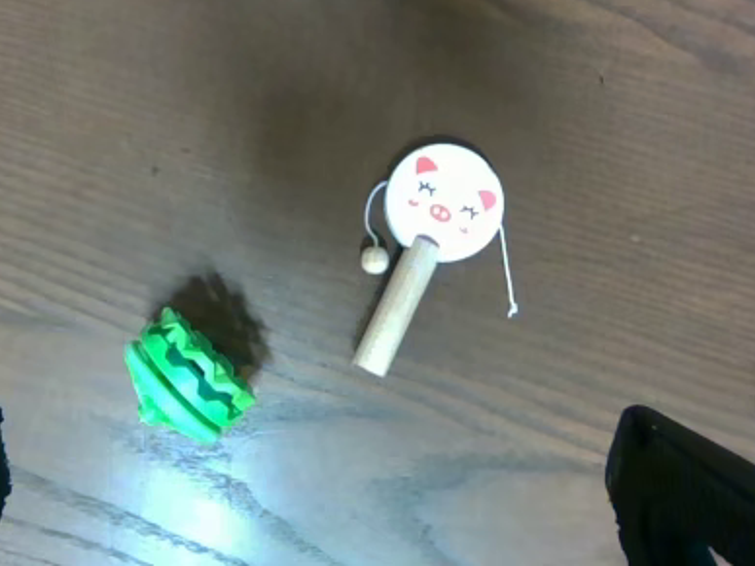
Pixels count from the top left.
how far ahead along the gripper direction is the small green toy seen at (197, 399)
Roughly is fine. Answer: 10 centimeters
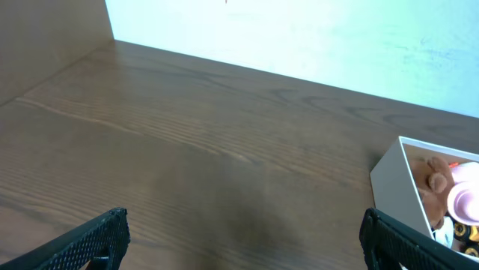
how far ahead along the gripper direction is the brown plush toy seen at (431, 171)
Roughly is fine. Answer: 22 centimeters
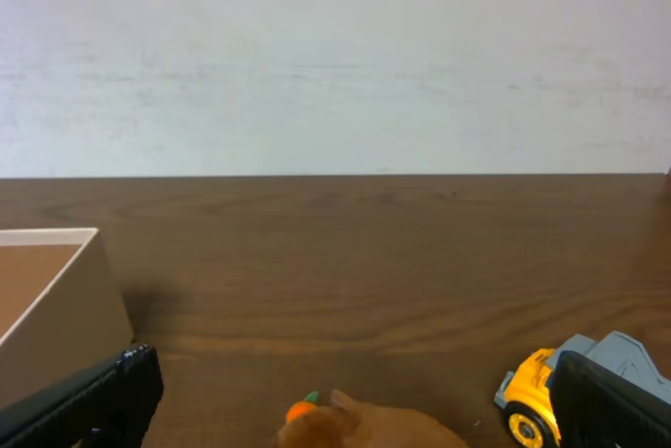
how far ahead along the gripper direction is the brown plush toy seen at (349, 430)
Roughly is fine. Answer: 7 centimeters
